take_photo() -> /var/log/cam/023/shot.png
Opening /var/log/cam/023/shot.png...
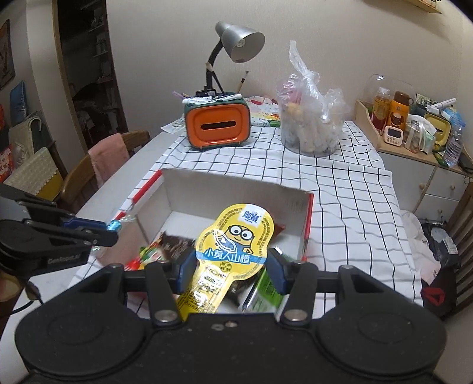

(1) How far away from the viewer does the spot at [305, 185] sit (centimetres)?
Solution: ~50.3 cm.
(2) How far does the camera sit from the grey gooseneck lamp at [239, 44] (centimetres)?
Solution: ~55.3 cm.
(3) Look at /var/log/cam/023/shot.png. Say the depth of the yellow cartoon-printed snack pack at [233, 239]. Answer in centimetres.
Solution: ~14.6 cm.
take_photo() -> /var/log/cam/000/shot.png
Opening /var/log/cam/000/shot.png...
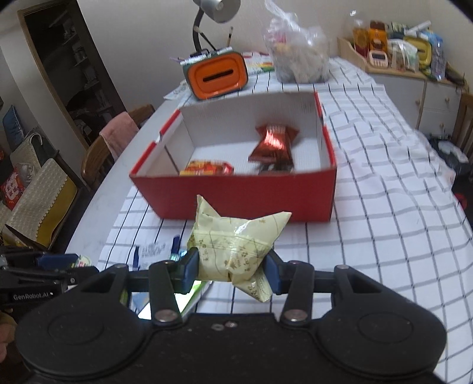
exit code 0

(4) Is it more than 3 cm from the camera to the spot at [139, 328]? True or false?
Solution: True.
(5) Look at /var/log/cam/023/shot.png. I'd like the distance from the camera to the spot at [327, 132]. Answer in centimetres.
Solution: ~55.4 cm.
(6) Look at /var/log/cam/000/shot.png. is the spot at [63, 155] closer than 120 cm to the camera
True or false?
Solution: False.
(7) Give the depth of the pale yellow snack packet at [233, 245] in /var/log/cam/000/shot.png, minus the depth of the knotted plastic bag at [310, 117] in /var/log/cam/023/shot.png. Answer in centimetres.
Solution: -40.6 cm.
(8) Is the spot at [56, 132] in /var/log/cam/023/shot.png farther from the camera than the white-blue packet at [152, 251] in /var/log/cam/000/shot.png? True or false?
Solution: True.
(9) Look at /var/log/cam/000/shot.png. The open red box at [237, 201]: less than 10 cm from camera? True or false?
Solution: False.
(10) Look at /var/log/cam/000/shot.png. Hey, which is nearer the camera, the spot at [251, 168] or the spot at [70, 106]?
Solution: The spot at [251, 168].
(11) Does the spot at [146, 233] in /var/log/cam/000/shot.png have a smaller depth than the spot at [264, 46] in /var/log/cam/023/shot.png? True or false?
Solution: True.
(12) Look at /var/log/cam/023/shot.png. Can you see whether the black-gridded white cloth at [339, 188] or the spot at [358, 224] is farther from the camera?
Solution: The black-gridded white cloth at [339, 188].
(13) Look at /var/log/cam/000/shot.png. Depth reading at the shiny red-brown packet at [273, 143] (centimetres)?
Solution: ~36.1 cm.
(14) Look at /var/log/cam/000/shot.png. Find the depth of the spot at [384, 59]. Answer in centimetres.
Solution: ~54.9 cm.
